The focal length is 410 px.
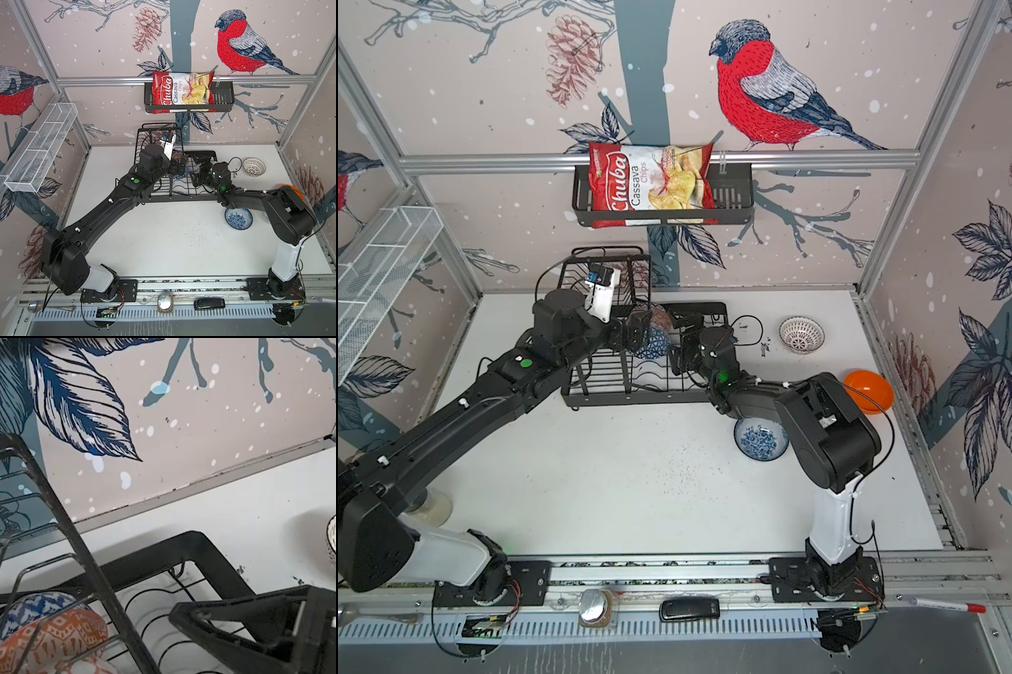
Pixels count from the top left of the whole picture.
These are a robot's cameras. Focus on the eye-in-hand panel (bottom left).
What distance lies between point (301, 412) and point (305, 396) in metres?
0.03

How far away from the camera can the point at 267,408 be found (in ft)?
2.24

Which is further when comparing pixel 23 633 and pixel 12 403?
pixel 12 403

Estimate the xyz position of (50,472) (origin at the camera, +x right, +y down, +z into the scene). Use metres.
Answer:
(-0.156, -0.041, 0.529)

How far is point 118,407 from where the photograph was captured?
531 mm

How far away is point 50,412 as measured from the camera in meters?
0.48

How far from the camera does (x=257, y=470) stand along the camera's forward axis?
27.75 inches

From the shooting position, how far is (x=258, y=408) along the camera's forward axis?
2.207ft

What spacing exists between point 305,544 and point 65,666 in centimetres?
39.2

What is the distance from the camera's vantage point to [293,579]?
0.54 metres

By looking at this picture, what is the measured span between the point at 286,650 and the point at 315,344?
1.847ft

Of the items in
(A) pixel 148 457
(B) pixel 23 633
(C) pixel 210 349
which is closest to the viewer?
(B) pixel 23 633

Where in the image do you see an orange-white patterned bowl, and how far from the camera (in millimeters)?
[46,647], 319 millimeters

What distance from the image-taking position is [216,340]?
0.55m

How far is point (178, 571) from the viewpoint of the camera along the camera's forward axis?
1.634ft

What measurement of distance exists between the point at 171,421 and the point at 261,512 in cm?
18.3

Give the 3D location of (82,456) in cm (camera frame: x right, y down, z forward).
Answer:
(-11.6, -6.2, 54.2)
